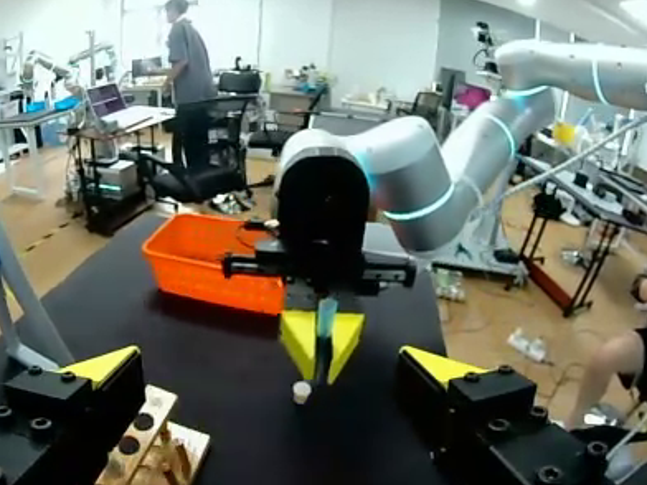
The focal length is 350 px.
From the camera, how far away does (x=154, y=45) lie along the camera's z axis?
4596mm

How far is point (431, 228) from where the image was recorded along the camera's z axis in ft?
1.278

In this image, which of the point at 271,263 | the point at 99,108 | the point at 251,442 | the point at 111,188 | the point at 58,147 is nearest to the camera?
the point at 271,263

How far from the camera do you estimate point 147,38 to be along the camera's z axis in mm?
4553

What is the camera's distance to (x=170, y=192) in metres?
1.654

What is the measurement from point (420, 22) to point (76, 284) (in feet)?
17.326

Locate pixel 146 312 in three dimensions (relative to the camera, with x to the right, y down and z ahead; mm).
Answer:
(-283, 118, 509)

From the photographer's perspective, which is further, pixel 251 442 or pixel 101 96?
pixel 101 96

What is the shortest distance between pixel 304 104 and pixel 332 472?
3507 mm

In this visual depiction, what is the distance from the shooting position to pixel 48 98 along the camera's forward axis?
235.4 centimetres

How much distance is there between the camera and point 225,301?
553mm

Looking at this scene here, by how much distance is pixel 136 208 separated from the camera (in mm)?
2386

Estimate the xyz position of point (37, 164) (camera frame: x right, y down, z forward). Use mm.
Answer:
(-2479, -676, 2259)

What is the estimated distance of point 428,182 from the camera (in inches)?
14.26

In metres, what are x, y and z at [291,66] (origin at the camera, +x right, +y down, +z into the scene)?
(-0.401, -2.550, 4.637)

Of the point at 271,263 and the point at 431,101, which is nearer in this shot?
the point at 271,263

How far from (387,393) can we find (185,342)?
0.300 metres

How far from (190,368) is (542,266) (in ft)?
9.205

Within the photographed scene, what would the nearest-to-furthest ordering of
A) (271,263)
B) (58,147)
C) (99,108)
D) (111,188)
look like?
(271,263), (99,108), (111,188), (58,147)

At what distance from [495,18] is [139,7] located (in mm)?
5755

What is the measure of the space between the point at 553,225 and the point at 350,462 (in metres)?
3.911

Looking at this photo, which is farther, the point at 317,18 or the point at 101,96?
the point at 317,18

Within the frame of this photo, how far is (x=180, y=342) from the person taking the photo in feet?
1.551
